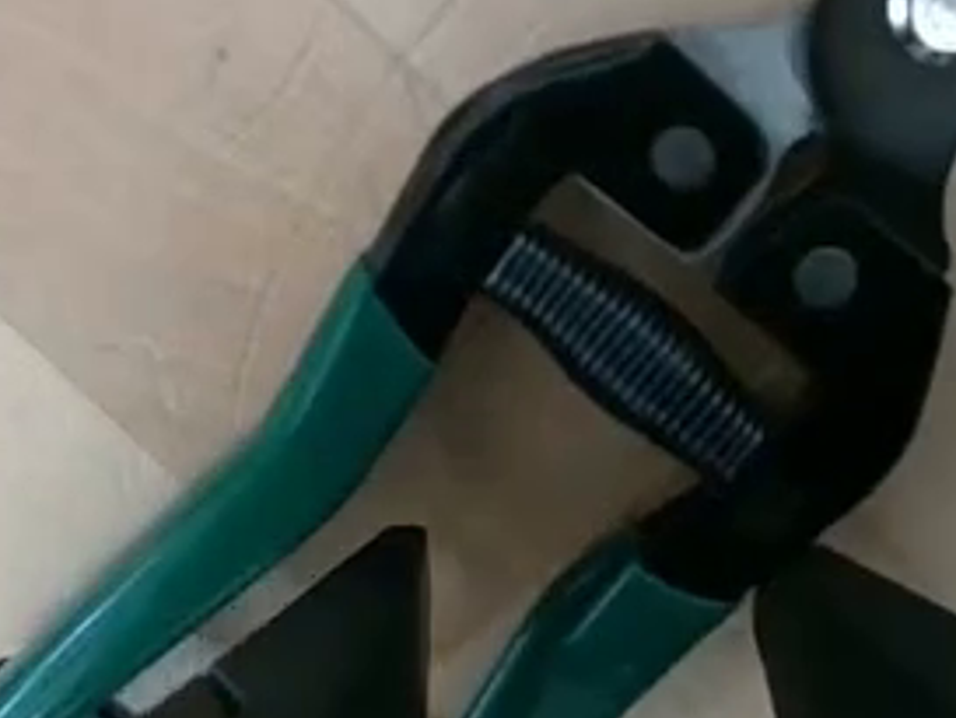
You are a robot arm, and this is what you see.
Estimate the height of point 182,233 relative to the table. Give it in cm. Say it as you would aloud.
zero centimetres
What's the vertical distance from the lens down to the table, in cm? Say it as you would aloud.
nine centimetres
